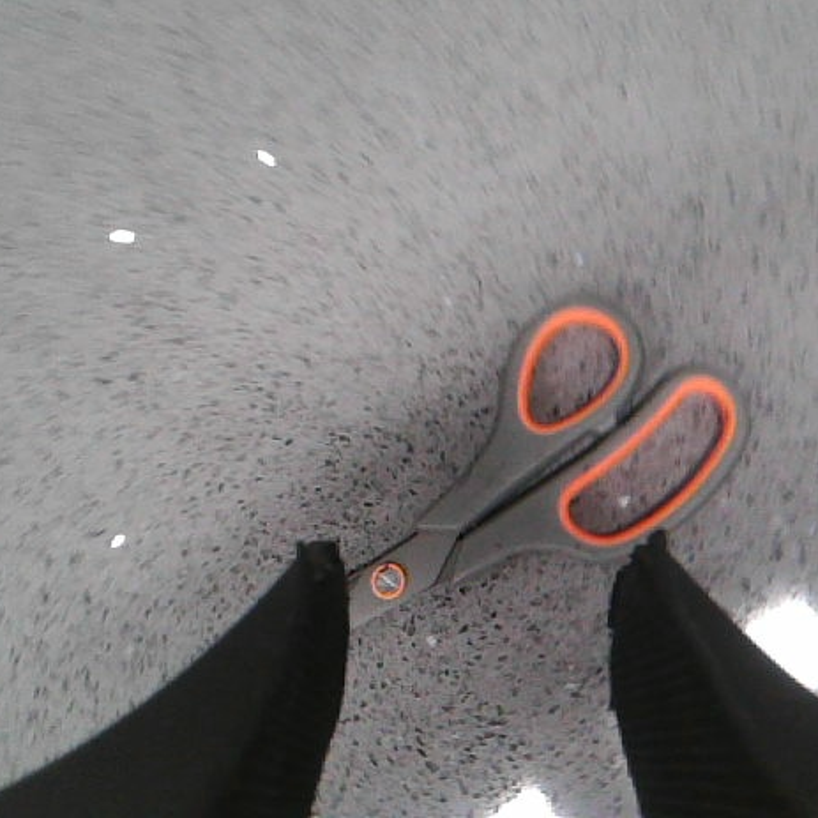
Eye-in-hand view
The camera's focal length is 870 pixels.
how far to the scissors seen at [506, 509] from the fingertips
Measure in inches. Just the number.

5.9

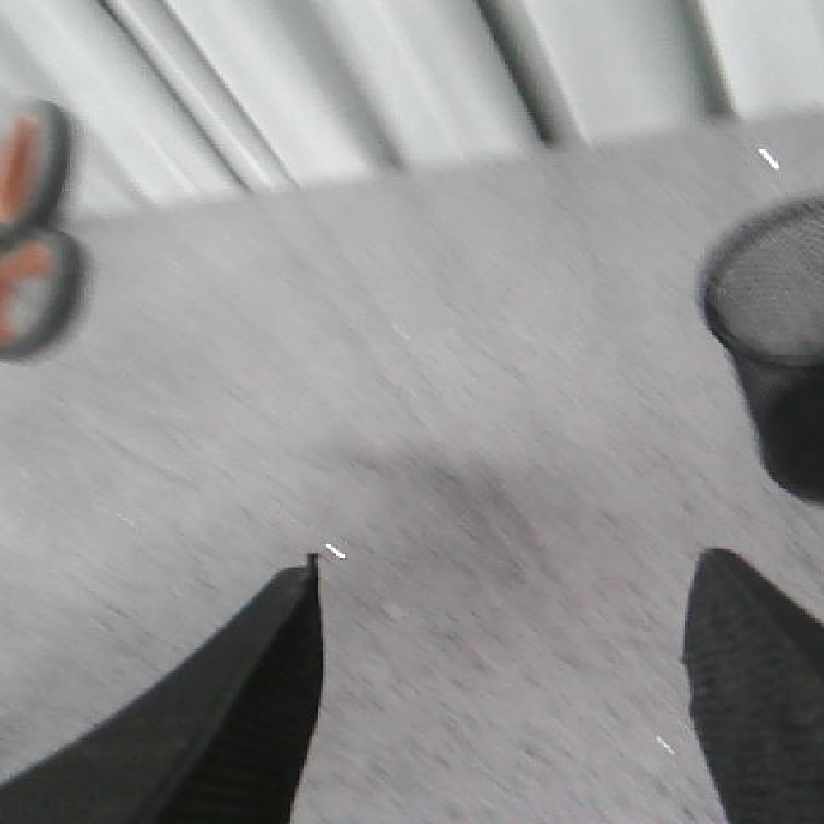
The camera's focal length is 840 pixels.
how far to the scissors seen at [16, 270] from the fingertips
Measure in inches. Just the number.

9.7

